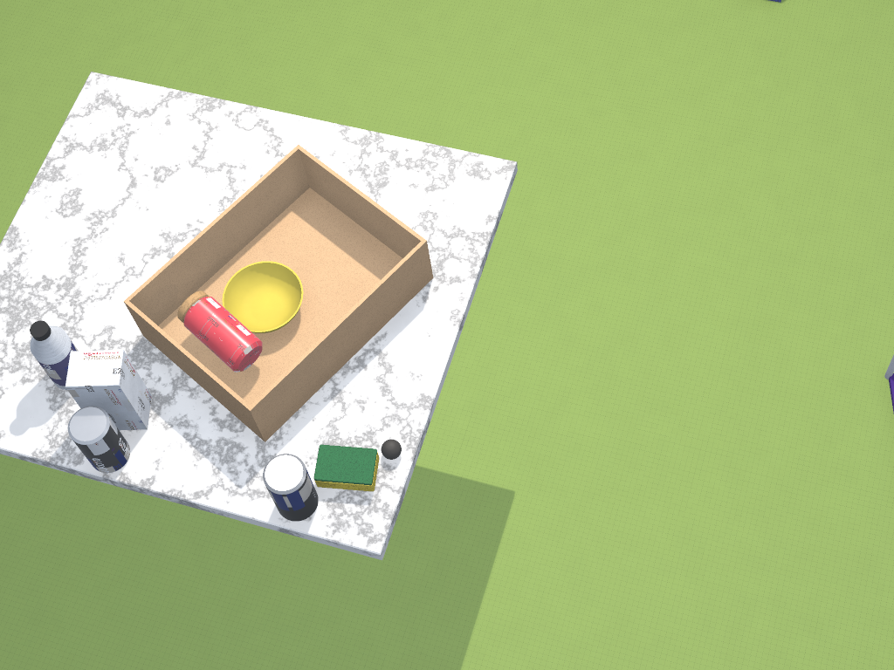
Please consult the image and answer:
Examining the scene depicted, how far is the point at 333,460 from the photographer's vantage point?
221.6cm

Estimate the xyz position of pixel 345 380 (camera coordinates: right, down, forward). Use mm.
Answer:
(-167, 75, 2318)

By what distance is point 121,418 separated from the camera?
2.266 metres

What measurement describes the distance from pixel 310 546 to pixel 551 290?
0.822 meters

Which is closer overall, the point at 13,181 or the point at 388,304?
the point at 388,304

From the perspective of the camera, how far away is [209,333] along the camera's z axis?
7.473ft

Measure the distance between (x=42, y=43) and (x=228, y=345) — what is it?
1.889 meters

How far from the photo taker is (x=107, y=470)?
89.00 inches

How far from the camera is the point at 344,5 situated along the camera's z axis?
3785 mm

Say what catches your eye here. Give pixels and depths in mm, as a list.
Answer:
- bowl (264,296): 2398 mm
- box (109,386): 2164 mm

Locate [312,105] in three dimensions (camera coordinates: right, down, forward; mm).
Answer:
(-345, -592, 3637)

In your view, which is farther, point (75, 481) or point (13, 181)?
point (13, 181)

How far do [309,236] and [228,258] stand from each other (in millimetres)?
145

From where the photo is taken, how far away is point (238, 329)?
228.0 centimetres

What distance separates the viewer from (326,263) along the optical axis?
2.424 metres

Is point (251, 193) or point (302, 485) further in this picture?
point (251, 193)

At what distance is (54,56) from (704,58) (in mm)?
1716

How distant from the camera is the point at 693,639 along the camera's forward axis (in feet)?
9.550
